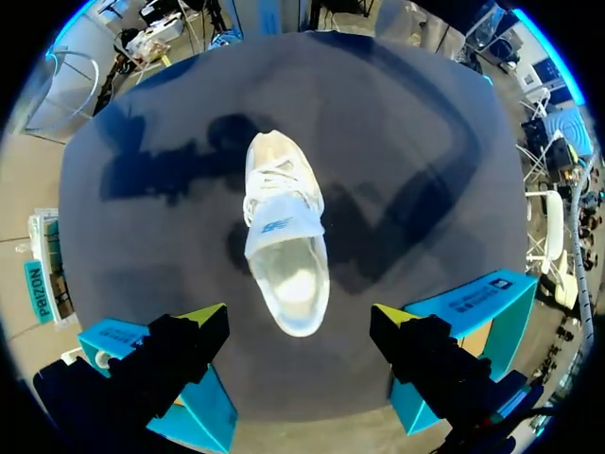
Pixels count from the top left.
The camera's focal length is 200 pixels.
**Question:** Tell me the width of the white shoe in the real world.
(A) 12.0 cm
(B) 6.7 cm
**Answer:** (B)

